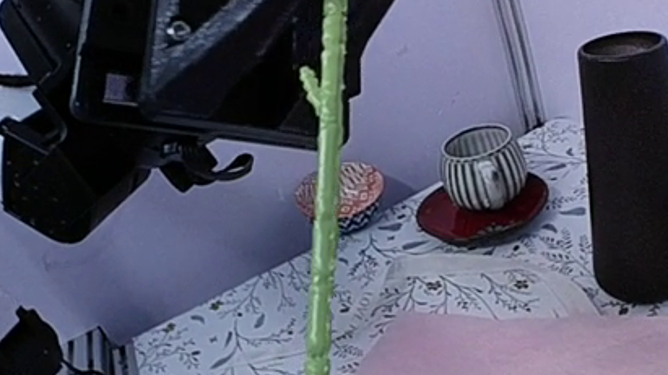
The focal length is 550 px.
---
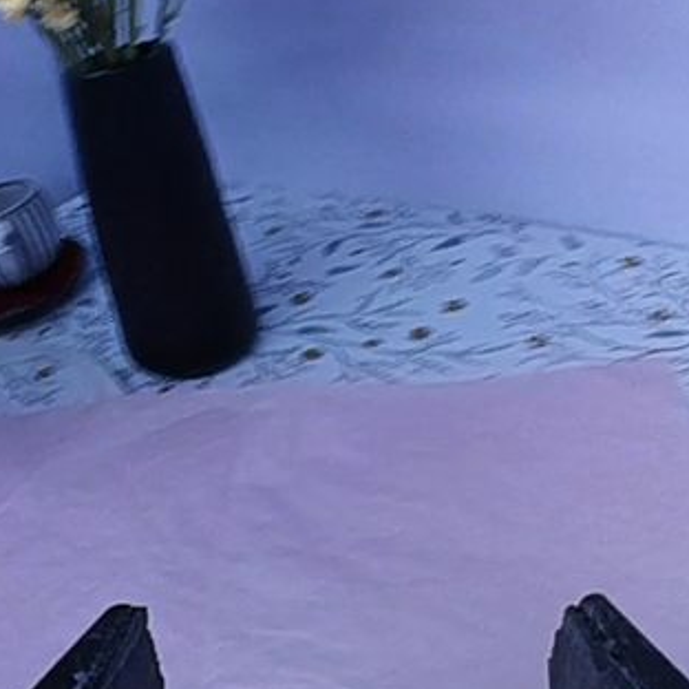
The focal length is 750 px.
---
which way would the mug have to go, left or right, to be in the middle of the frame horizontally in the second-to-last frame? left
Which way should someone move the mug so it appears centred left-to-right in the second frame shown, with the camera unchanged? right
